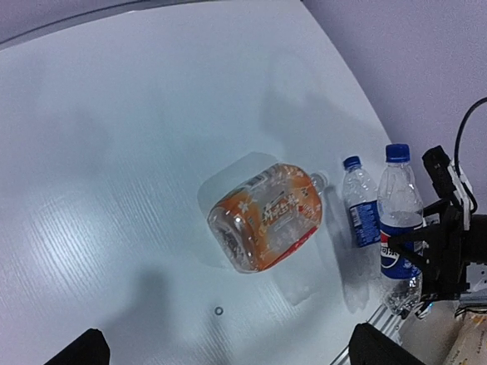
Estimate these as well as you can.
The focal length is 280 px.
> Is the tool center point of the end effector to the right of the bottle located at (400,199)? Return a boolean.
False
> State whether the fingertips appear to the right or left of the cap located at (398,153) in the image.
Left.
